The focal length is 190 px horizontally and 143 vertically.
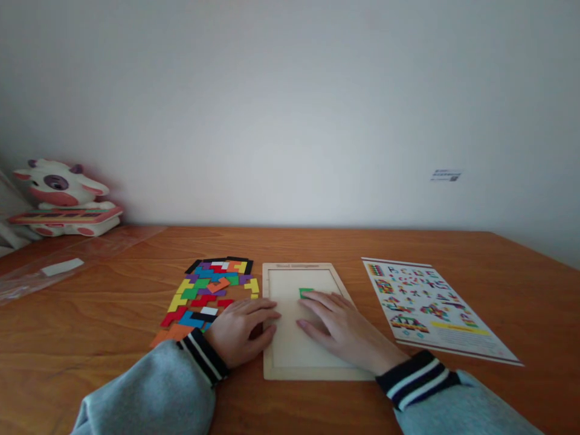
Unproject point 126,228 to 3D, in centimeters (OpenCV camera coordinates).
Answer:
(-62.2, 5.4, 62.2)

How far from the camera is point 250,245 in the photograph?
550mm

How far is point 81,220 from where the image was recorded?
47.4cm

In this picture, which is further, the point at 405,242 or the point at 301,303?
the point at 405,242

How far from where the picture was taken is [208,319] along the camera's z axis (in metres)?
0.33

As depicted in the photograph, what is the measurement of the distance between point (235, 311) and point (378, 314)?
0.27 m

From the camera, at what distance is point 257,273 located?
1.471 ft

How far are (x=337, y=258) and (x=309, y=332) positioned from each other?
0.26 metres

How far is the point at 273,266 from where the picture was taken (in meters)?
0.48

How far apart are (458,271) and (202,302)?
0.61 m

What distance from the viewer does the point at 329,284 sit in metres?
0.44

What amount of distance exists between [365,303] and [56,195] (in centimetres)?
91.0

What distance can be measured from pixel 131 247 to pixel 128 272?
0.13 meters

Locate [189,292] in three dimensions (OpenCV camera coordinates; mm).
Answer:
(-217, 213, 375)

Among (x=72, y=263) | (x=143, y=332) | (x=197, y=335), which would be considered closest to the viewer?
(x=197, y=335)

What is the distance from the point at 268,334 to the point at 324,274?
210mm

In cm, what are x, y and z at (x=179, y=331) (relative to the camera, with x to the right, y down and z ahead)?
(-19.2, 26.1, 30.1)

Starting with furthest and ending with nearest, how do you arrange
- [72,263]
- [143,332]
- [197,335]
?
1. [72,263]
2. [143,332]
3. [197,335]

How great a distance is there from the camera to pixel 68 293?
1.122ft

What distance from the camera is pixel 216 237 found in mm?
575

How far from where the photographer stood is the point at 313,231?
25.95 inches
